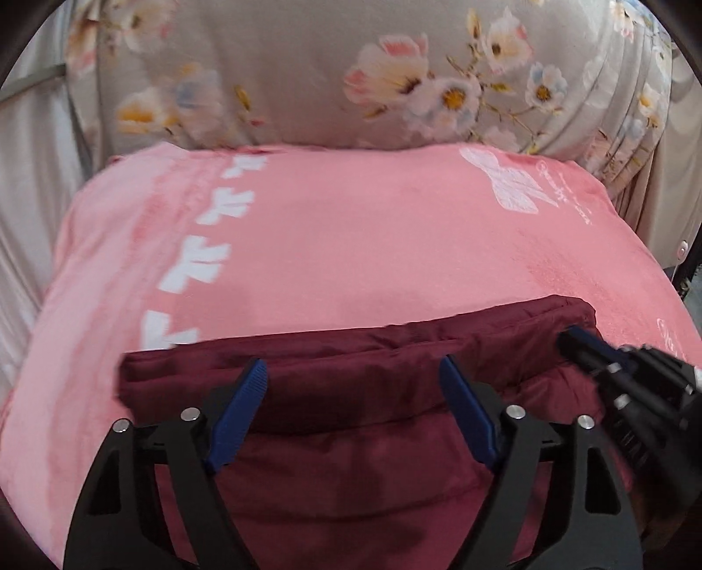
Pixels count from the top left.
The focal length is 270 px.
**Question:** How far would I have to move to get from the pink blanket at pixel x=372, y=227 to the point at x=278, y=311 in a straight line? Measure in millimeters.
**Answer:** About 191mm.

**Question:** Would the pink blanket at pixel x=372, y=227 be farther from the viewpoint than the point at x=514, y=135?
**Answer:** No.

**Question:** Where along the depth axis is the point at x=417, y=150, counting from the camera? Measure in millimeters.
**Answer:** Approximately 613mm.

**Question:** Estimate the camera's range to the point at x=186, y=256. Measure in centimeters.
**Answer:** The camera is 34.2cm from the point at x=186, y=256.

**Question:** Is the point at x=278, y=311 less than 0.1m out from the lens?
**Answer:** No.

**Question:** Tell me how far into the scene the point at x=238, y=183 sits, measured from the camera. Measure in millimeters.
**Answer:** Estimated at 479mm.

